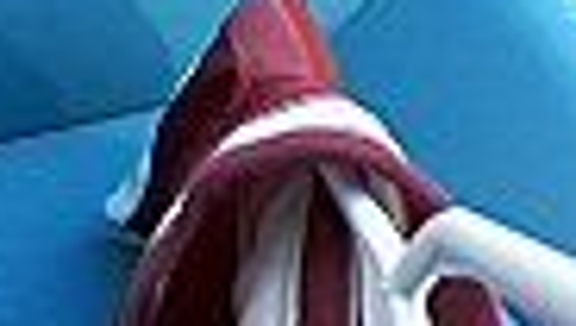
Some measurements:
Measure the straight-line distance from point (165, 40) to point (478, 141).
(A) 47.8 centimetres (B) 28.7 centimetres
(A) 47.8 centimetres
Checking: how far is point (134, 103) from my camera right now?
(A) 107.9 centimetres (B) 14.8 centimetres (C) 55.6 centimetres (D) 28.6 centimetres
(C) 55.6 centimetres
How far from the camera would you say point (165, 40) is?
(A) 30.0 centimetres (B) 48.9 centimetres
(B) 48.9 centimetres
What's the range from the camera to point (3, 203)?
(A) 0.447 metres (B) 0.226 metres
(A) 0.447 metres
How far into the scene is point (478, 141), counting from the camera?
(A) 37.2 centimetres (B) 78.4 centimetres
(B) 78.4 centimetres
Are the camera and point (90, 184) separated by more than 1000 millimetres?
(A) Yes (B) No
(B) No
